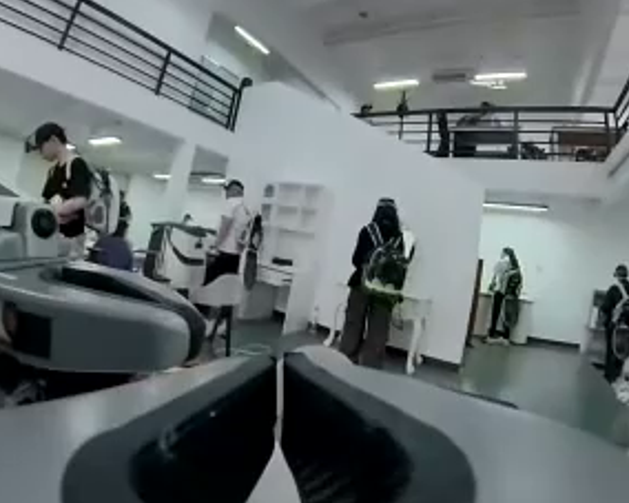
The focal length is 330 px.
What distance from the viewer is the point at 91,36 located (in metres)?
3.161

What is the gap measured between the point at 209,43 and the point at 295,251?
4.878 m

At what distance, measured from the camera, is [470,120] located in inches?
199.69

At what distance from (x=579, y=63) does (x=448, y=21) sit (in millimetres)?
3171

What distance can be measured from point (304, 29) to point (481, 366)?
694.1 cm

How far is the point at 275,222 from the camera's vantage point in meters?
4.570

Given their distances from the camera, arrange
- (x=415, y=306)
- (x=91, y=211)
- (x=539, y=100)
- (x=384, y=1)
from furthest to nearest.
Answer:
(x=539, y=100) > (x=384, y=1) > (x=415, y=306) > (x=91, y=211)

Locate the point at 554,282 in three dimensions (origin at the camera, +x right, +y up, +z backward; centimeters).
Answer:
(394.8, -62.3, -502.0)

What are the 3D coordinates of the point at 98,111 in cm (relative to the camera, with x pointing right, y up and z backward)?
(-298.8, 185.4, -378.9)

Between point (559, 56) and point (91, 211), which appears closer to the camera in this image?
point (91, 211)

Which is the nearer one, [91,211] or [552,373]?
[91,211]

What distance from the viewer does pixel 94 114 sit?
4004 millimetres

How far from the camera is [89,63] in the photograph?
3216 millimetres

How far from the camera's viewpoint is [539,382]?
3.470 m

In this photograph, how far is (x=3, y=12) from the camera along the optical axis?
2.240 metres

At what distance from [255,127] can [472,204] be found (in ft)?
11.044

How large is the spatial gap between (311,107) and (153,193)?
5.386 m

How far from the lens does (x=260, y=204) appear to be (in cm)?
476.8

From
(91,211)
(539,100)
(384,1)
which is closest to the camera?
(91,211)

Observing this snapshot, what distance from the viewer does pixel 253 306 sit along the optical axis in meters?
4.333

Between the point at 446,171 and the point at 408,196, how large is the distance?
522mm

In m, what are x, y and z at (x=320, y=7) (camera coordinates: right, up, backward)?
(0.201, 4.920, -5.698)

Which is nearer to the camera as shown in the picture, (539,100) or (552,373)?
(552,373)
